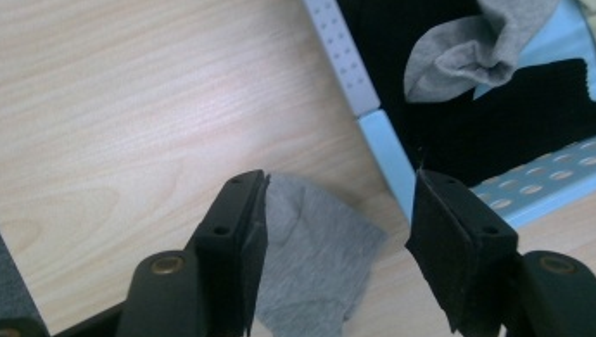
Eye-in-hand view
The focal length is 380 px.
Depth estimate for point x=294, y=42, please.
9in.
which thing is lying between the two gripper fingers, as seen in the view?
a piece of grey fabric
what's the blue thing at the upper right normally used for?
holding or storing things
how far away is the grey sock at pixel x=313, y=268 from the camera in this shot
9in.
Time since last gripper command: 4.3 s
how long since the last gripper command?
4.3 s
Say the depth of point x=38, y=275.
9in.
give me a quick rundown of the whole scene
A black two-fingered gripper is over a light wood-grain surface, with a piece of grey fabric in view between its fingers. At the upper right is a light blue basket with perforated sides, with more grey fabric and something black inside it. A bit of a dark grey surface shows at the lower left.
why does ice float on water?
Ice is less dense than liquid water because water expands when it freezes.
